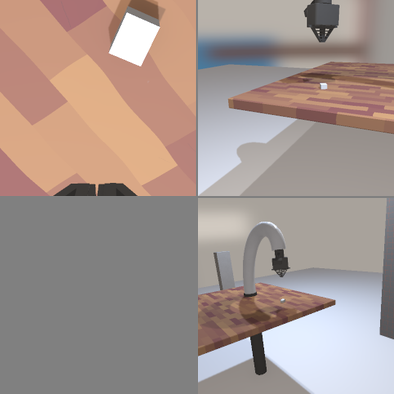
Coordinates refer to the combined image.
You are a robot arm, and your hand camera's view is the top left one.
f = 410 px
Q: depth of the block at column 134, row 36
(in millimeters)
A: Roughly 224 millimeters from the viewpoint.
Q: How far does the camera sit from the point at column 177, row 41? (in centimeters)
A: It's 24 centimeters away.
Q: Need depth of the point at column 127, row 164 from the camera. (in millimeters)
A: The camera is 282 millimeters from the point at column 127, row 164.
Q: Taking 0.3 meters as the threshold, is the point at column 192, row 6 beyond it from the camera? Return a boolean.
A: False
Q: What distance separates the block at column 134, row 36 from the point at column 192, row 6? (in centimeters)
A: About 4 centimeters, straight-line.
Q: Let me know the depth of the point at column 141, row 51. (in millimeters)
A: The point at column 141, row 51 sits about 228 millimeters away.
